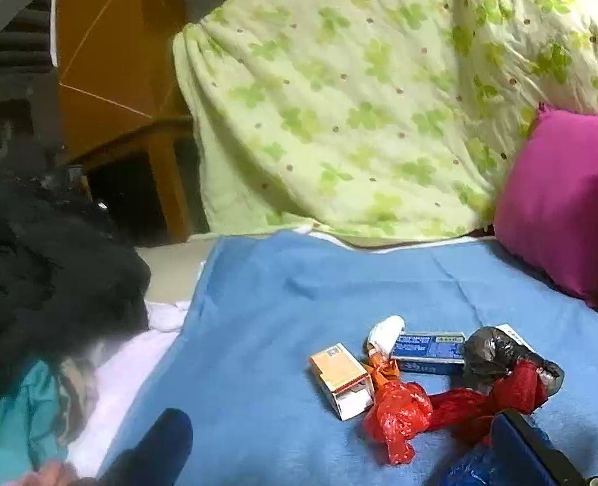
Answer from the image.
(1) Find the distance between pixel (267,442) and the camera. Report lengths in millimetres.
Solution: 346 mm
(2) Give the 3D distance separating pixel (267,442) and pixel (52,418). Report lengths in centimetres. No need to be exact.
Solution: 36 cm
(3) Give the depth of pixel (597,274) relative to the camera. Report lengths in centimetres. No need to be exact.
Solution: 42 cm
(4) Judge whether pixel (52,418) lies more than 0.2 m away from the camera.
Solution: yes
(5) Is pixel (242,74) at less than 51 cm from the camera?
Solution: no
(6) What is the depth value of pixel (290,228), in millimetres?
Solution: 841 mm
